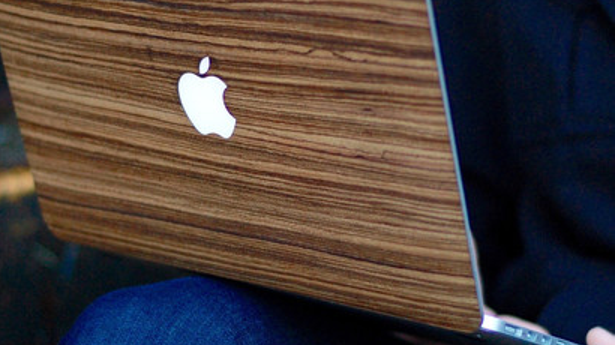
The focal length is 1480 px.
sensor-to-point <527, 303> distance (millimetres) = 1174
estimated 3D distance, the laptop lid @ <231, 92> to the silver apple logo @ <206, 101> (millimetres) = 24
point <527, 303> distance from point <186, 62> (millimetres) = 401
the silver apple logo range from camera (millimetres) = 922
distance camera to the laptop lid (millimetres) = 905
